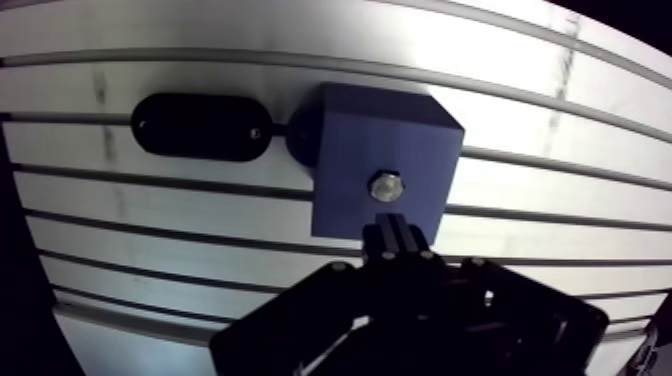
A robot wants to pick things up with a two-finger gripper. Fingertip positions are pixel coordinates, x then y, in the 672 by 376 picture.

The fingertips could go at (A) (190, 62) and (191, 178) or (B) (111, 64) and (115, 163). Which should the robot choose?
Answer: A

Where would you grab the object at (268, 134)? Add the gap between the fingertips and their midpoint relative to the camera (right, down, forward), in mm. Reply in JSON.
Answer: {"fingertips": [[190, 173], [192, 68]], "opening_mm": 79, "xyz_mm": [-92, -48, 256]}

